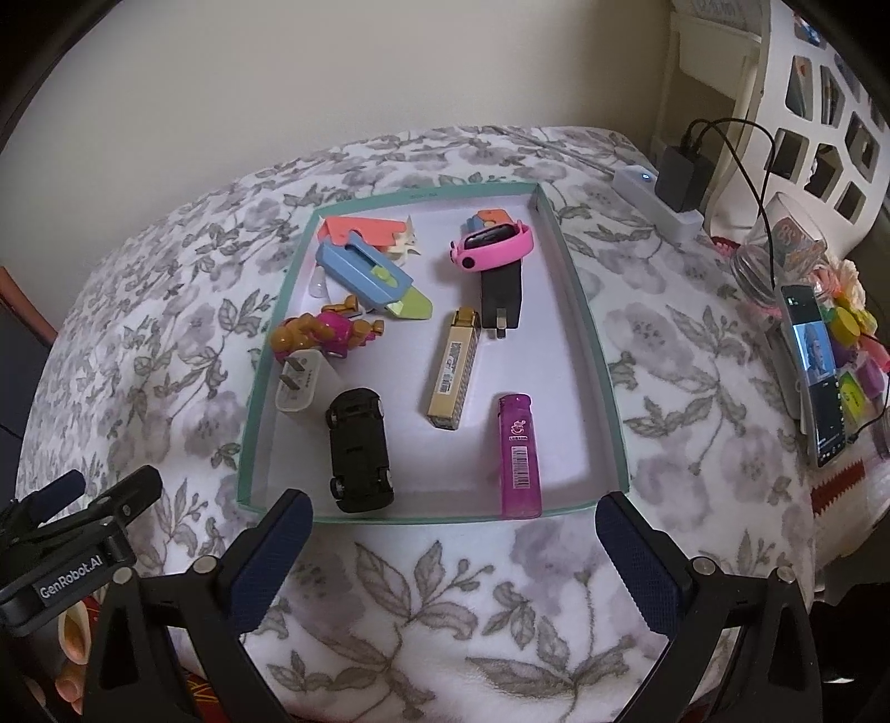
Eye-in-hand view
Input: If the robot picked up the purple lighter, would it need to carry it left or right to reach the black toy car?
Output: left
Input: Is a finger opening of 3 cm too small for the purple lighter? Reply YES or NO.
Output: NO
